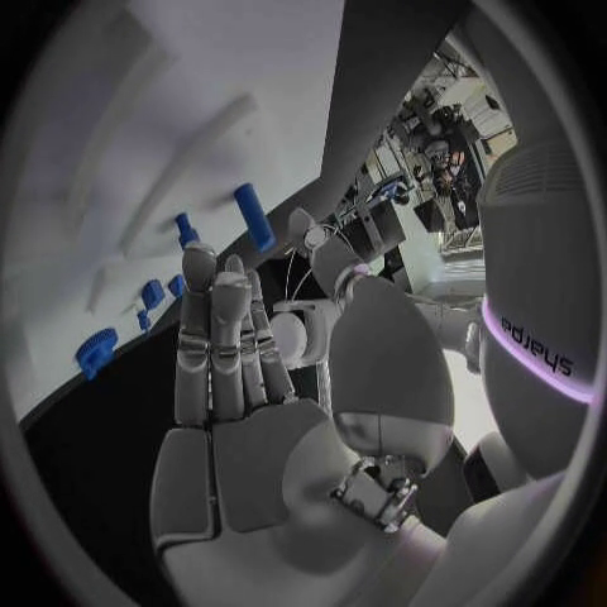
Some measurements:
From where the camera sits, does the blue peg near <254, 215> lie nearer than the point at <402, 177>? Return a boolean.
true

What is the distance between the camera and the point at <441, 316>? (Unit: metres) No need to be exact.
about 0.34 m

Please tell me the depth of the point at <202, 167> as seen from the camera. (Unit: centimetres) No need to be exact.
about 7 cm

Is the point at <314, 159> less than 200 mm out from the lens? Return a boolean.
true

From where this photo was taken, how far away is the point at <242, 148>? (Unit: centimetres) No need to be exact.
about 8 cm

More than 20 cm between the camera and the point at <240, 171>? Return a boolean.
false

